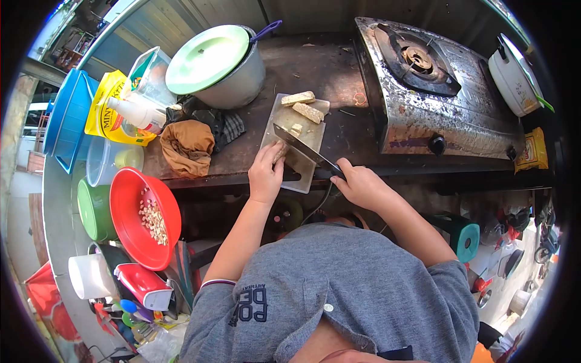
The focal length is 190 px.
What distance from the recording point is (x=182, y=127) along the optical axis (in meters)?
0.408

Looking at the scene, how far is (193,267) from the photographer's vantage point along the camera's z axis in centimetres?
56.3

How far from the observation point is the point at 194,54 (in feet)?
1.177

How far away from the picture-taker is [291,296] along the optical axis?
0.189m

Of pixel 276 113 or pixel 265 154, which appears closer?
pixel 265 154

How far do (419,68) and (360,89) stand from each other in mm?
178

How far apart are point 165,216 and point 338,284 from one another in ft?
1.345

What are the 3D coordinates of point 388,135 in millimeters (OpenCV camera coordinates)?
(208, -98, 315)

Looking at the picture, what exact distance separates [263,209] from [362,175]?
0.665 ft

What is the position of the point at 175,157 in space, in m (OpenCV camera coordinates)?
(-0.277, -0.071, 0.419)

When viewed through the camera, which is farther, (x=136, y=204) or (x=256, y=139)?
(x=136, y=204)

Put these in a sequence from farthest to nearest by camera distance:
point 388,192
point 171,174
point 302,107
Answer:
point 171,174
point 302,107
point 388,192

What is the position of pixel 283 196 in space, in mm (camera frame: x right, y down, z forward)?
(4, 64, 1096)

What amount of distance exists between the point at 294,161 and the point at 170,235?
365 mm

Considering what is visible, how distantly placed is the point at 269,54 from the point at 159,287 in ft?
2.644

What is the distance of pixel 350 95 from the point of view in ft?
1.384

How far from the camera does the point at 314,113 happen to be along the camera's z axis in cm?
41.7

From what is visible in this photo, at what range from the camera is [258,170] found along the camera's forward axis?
0.365 metres

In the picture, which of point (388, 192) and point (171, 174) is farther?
point (171, 174)

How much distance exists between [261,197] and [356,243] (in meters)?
0.208

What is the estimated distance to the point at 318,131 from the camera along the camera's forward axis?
427mm

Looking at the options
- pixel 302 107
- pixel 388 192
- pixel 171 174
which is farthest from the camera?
pixel 171 174

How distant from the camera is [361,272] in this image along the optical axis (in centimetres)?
19.8
